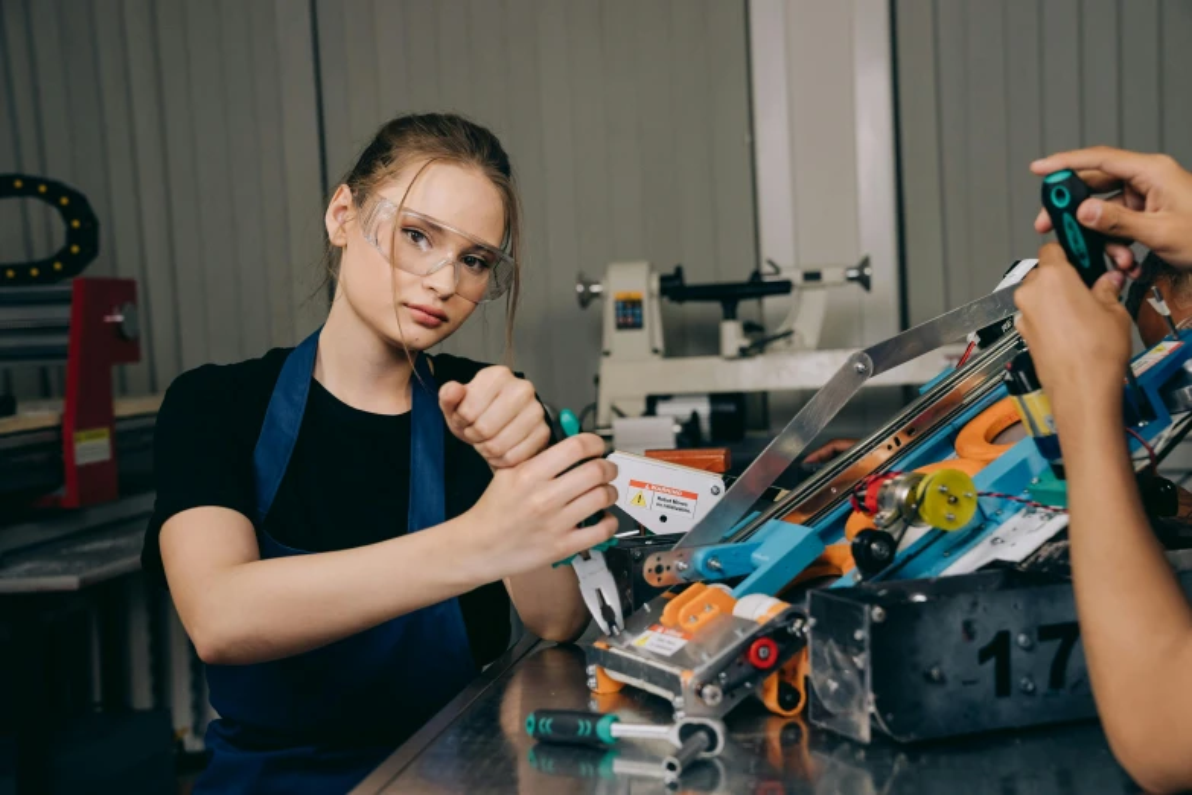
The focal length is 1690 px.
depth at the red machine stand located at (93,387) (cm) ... 245.8
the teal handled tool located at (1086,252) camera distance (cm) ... 120.9
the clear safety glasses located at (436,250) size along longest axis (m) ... 0.151
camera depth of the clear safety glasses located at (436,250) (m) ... 1.532
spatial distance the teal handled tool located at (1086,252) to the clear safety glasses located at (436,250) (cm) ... 59.3
